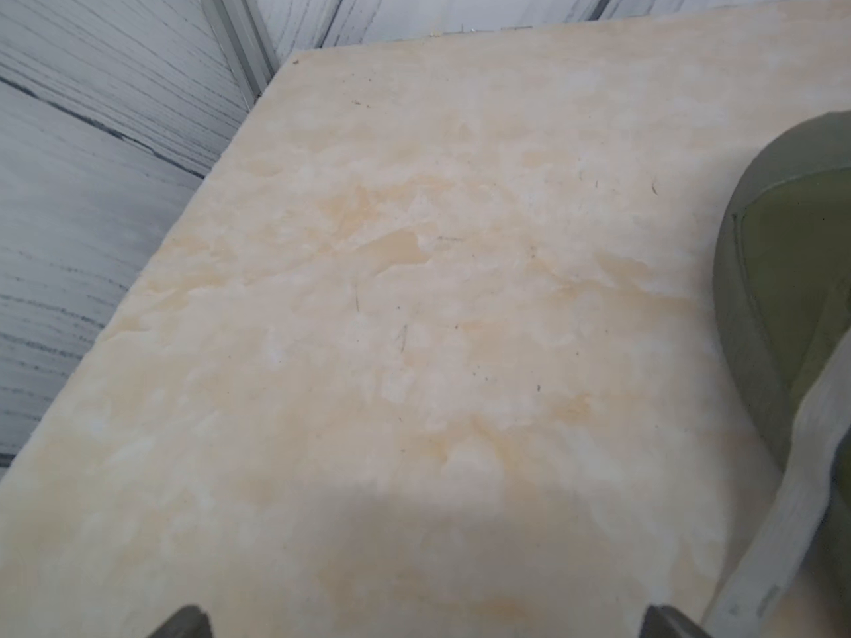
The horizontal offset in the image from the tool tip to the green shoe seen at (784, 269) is 126 millimeters to the right.
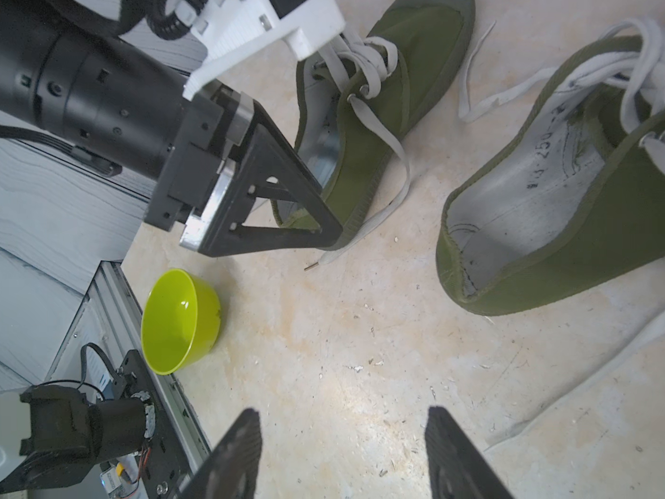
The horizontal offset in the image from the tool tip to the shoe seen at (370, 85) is 18 millimeters to the right.
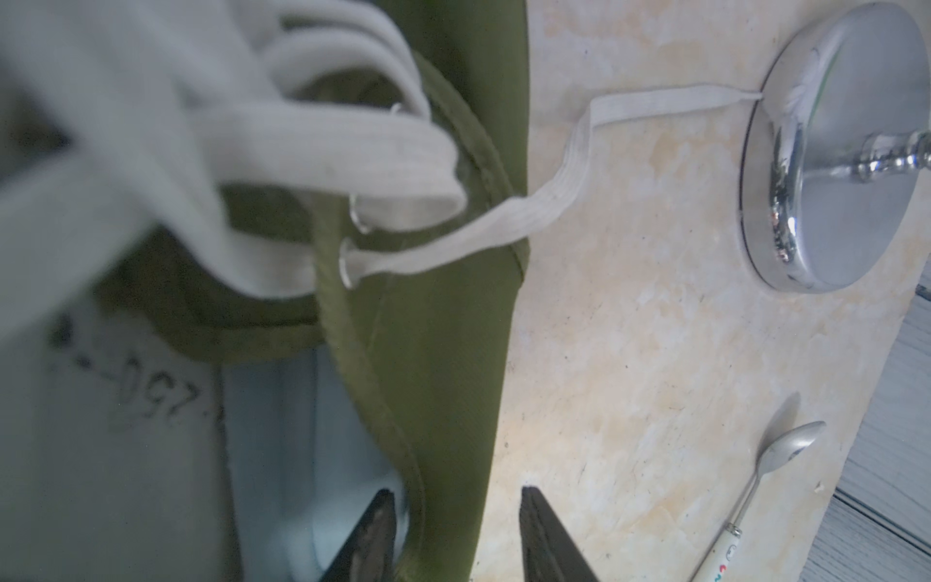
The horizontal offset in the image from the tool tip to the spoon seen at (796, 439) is 246 millimeters to the right.
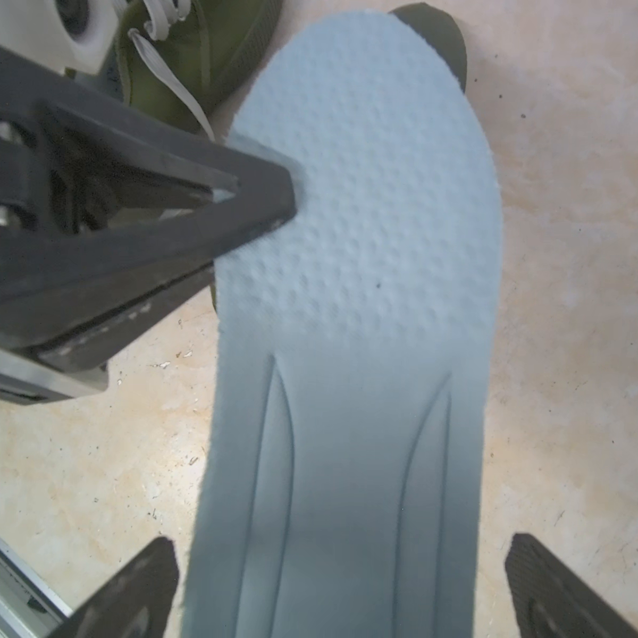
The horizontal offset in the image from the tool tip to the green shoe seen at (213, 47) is 101 millimeters to the left.
